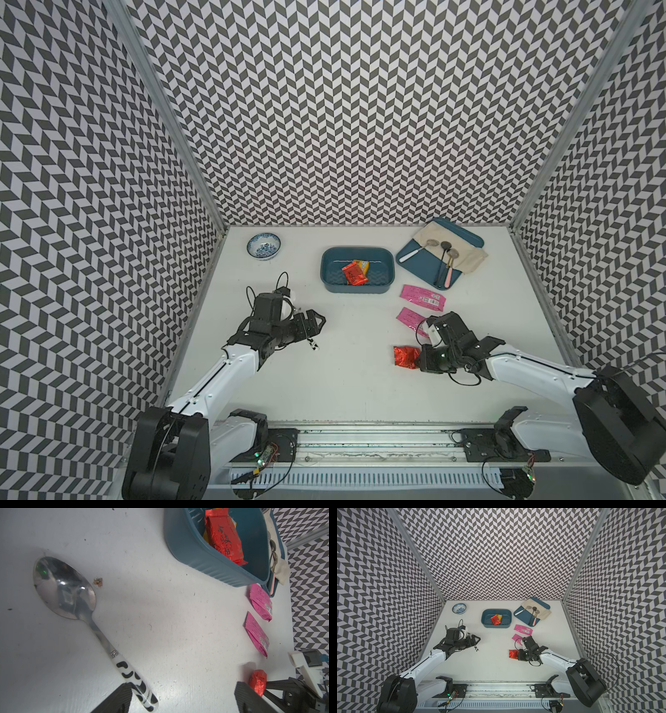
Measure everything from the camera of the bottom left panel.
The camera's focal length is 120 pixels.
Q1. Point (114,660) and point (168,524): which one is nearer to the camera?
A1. Point (114,660).

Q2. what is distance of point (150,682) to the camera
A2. 159mm.

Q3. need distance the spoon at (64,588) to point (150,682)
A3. 136mm.

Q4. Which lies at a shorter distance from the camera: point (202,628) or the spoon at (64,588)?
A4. The spoon at (64,588).

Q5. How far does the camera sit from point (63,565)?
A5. 111mm.

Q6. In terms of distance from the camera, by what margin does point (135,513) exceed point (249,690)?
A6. 104mm.

